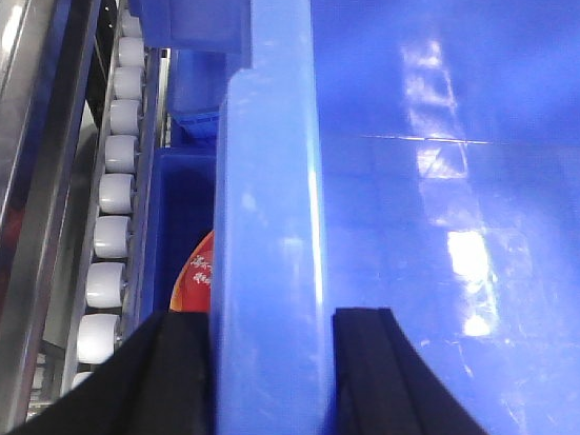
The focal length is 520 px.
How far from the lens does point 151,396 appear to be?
8.0 cm

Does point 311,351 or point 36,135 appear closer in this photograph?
point 311,351

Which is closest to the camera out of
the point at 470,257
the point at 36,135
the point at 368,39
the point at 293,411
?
the point at 293,411

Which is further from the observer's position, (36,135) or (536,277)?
(36,135)

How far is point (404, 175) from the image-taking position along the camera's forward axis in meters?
0.321

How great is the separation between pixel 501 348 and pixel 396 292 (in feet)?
0.202

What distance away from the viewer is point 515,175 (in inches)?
13.13

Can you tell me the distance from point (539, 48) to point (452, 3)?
60mm

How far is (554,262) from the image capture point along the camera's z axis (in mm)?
316

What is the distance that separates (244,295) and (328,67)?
0.206m

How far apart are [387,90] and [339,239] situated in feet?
0.287

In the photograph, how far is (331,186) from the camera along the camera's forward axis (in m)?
0.311

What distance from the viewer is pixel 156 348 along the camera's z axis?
9.0 cm

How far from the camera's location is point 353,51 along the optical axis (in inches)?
10.19

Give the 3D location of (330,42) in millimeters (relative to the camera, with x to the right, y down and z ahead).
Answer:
(19, -85, 253)

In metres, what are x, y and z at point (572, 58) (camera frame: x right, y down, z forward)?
(0.143, -0.081, 0.272)

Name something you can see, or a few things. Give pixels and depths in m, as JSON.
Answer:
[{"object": "bin", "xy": [462, 172], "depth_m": 0.329}]

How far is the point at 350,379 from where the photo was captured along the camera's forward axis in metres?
0.084
